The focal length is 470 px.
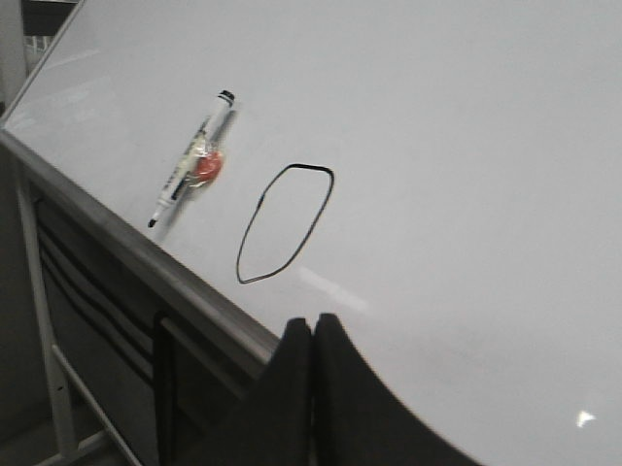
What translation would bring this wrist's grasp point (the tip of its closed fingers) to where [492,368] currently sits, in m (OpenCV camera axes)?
(0.093, 0.045, 0.135)

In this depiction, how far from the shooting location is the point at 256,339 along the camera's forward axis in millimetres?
332

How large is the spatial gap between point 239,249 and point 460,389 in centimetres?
19.5

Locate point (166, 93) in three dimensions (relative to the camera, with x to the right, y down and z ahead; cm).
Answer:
(-16.0, -13.9, 51.5)

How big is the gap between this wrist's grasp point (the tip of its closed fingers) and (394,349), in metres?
0.177

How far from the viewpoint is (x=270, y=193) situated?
381 mm

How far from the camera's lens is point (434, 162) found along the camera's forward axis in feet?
1.031

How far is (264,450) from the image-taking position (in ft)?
0.208

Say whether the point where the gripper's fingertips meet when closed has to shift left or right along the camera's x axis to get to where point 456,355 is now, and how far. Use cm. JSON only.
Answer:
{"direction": "right", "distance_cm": 7.7}

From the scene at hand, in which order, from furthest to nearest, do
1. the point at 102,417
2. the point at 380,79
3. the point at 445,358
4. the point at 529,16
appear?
1. the point at 102,417
2. the point at 380,79
3. the point at 529,16
4. the point at 445,358

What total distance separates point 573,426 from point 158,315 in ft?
1.379

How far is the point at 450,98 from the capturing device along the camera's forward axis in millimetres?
327

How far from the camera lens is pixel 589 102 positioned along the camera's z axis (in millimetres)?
278

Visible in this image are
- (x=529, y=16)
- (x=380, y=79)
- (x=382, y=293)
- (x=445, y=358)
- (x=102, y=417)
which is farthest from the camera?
(x=102, y=417)

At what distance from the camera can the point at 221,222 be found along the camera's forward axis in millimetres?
399

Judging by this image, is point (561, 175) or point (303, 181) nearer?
point (561, 175)

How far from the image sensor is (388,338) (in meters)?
0.288

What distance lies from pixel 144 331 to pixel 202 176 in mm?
244

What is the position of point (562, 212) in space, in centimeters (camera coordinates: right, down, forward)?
(13.5, -0.6, 26.2)

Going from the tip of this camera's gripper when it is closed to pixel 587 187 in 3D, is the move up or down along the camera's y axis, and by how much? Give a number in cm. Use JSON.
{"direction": "up", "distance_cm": 5.1}

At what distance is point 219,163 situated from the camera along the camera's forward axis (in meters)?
0.423

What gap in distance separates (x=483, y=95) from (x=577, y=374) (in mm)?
178

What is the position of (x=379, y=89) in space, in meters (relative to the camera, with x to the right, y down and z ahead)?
(0.049, -0.101, 0.363)

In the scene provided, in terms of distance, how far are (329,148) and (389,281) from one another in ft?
0.394

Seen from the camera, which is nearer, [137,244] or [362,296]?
[362,296]

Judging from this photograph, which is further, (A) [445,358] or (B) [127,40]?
(B) [127,40]

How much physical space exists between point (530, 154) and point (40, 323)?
947 mm
